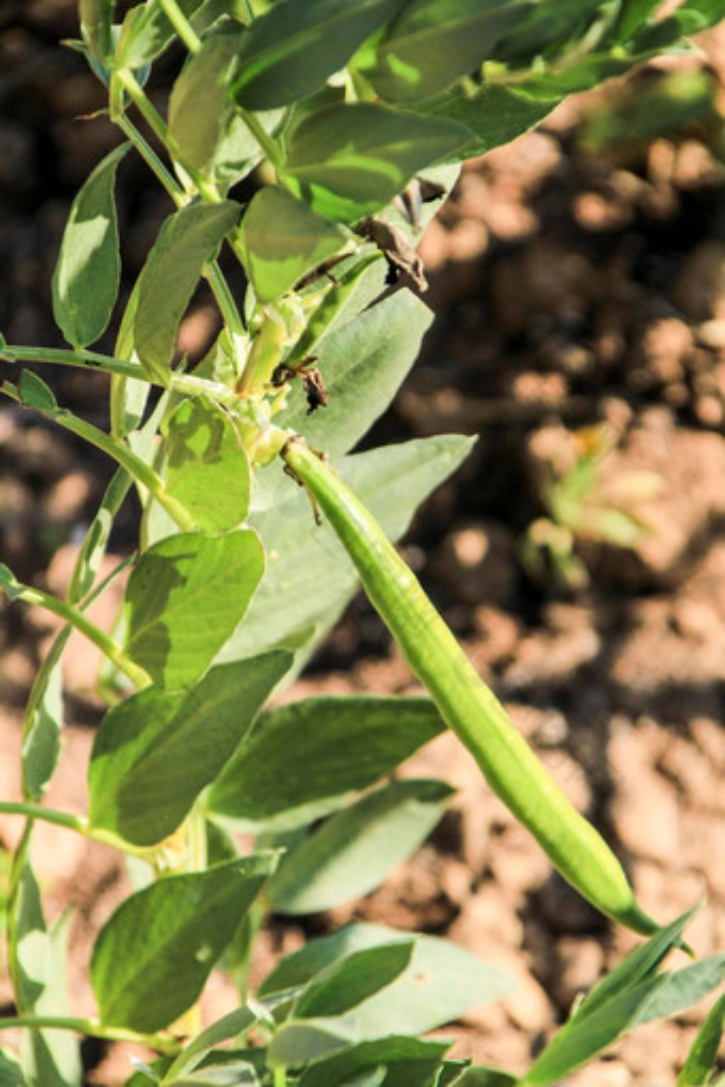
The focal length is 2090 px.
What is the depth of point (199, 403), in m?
0.400
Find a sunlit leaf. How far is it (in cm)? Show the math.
Location: (90, 258)
Endpoints: (75, 346), (116, 148)
Span in pixels = sqrt((116 - 75)^2 + (346 - 148)^2) = 202 px
Real span ≈ 4.2 cm
Depth = focal length * real span / span in pixels = 2090 * 4.2 / 202 = 43.5 cm
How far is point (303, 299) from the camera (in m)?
0.406
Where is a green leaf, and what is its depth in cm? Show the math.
Location: (320, 544)
Endpoints: (220, 657), (436, 437)
Span in pixels = sqrt((436 - 220)^2 + (657 - 437)^2) = 308 px
Real span ≈ 7.2 cm
Depth = focal length * real span / span in pixels = 2090 * 7.2 / 308 = 48.9 cm
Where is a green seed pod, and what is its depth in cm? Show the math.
Location: (470, 700)
Endpoints: (291, 444), (645, 934)
Span in pixels = sqrt((645 - 291)^2 + (934 - 444)^2) = 604 px
Real span ≈ 11.9 cm
Depth = focal length * real span / span in pixels = 2090 * 11.9 / 604 = 41.2 cm
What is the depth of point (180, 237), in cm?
37.8
